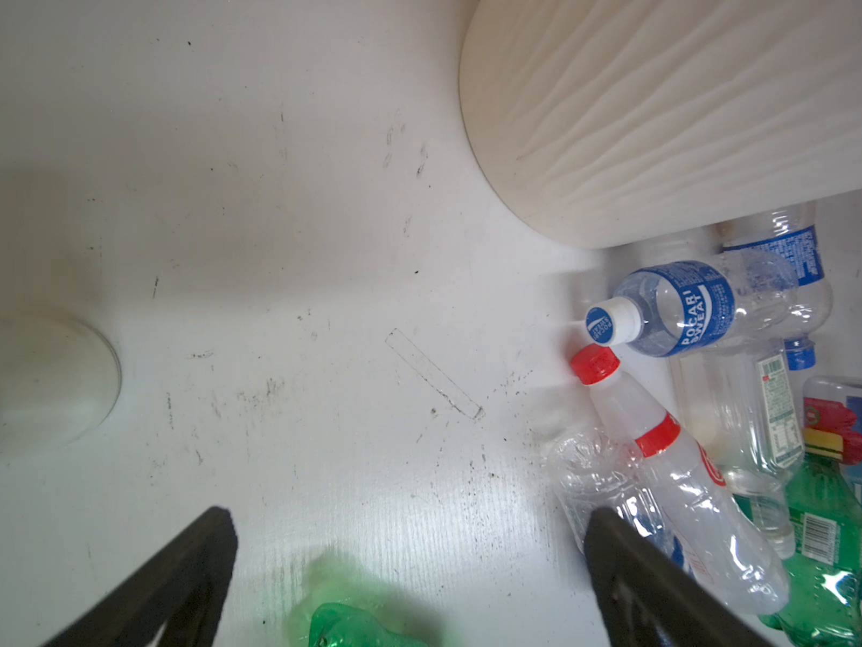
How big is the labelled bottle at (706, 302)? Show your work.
Actual size ≈ 16.3 cm
Edge pixels: (586, 325), (796, 285)
Apparent size = sqrt((796 - 586)^2 + (325 - 285)^2) = 214 px
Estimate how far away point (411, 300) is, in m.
0.251
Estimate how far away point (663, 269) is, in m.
0.255
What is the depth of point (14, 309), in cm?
19.1
